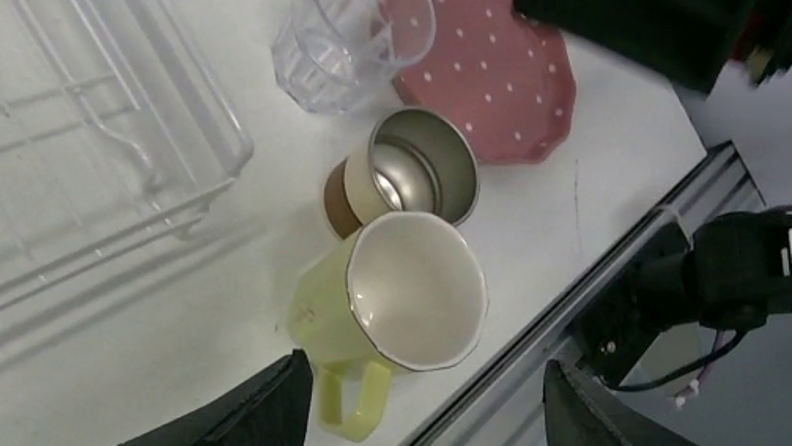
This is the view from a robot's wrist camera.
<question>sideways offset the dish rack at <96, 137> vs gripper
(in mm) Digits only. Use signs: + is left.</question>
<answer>+195</answer>
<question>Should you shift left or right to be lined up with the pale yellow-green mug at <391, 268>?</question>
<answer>left</answer>
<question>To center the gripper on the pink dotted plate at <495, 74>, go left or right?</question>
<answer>right</answer>
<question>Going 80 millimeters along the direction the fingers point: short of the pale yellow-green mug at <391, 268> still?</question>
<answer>Yes</answer>
